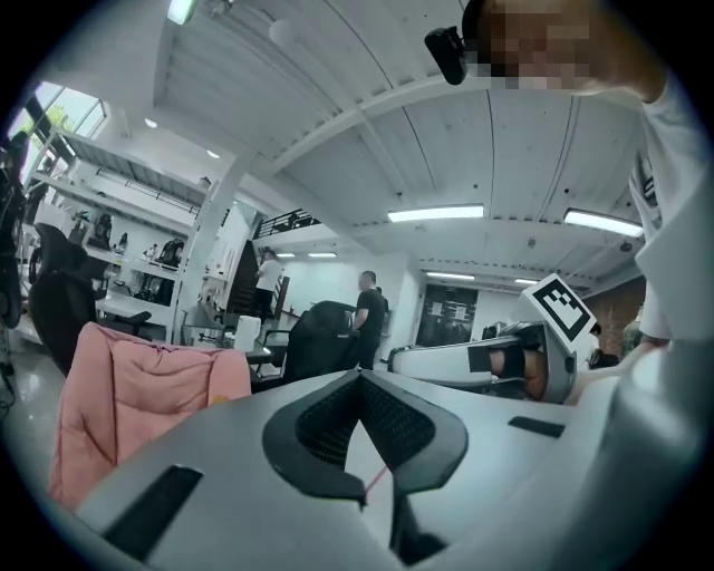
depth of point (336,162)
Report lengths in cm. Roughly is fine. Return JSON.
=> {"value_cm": 187}
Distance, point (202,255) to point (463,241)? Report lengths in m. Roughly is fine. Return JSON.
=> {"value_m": 4.16}
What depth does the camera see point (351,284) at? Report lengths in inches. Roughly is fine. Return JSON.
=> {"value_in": 181}
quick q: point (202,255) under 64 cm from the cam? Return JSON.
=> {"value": false}
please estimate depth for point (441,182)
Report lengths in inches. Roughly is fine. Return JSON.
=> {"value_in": 69}
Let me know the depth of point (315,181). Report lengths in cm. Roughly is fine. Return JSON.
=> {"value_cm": 231}
